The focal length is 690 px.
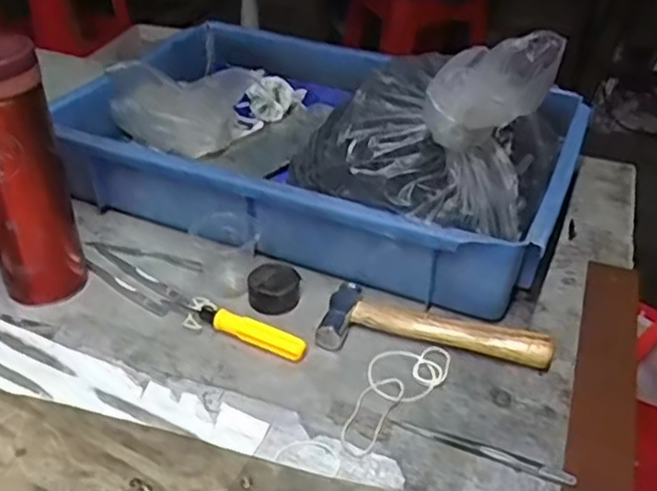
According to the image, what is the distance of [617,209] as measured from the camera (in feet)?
2.104

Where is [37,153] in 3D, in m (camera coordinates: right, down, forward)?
(-0.193, -0.061, 0.457)

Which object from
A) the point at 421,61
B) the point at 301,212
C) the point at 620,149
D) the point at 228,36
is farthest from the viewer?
the point at 620,149

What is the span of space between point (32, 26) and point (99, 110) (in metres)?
1.772

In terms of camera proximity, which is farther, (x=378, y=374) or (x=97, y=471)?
(x=378, y=374)

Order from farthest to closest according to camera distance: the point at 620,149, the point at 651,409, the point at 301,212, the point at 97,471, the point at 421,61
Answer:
the point at 620,149, the point at 651,409, the point at 421,61, the point at 301,212, the point at 97,471

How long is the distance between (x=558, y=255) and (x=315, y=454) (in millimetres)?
286

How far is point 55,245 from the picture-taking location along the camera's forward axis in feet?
1.658

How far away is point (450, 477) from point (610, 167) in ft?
1.408

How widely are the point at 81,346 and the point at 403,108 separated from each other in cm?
28.2

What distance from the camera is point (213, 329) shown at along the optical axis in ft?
1.625

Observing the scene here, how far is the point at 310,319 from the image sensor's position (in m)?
0.518

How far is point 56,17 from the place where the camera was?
2.150 m

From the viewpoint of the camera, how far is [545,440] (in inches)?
16.63

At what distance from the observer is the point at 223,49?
31.62 inches

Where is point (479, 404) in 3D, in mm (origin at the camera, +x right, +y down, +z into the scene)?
(98, 103, 448)

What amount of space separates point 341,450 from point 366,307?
11.6 centimetres

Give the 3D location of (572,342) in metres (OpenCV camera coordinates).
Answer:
(0.175, 0.069, 0.495)

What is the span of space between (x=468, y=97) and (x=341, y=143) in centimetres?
10.2

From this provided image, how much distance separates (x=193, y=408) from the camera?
436mm

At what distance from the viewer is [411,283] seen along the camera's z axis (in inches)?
20.20

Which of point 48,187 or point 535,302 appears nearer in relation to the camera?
point 48,187

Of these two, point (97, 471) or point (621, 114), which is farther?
point (621, 114)
